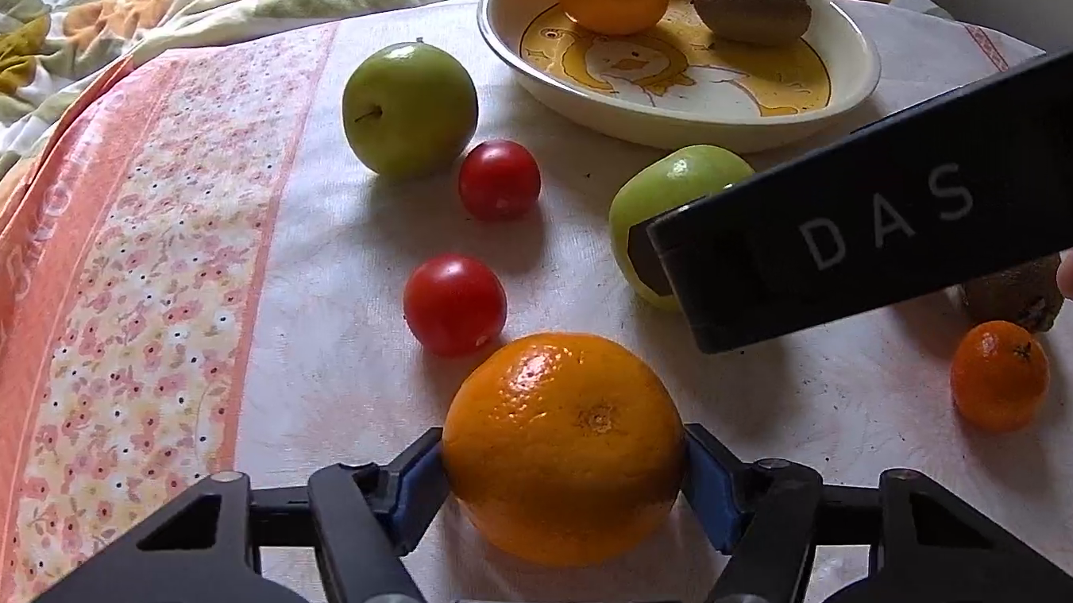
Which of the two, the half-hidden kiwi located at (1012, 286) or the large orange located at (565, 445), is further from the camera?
Depth comparison of the half-hidden kiwi located at (1012, 286) and the large orange located at (565, 445): the farther is the half-hidden kiwi.

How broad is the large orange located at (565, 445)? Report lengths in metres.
Side to side, the width of the large orange located at (565, 445) is about 0.051 metres.

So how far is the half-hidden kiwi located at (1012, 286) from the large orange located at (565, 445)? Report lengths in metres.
A straight line from the half-hidden kiwi located at (1012, 286) to the large orange located at (565, 445) would be 0.170 metres long.

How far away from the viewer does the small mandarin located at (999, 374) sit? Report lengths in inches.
Looking through the camera, the small mandarin located at (999, 374) is about 6.0 inches away.

